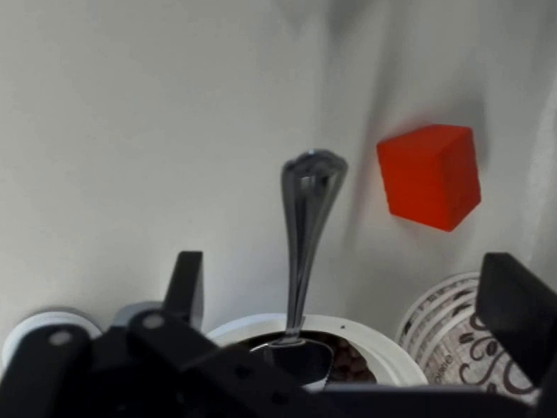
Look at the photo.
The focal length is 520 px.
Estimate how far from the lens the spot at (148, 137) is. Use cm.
Somewhere near 23.6 centimetres.
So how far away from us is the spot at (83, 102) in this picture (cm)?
Maybe 22.4 centimetres.
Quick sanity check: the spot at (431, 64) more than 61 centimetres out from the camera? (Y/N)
N
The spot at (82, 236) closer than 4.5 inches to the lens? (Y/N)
N
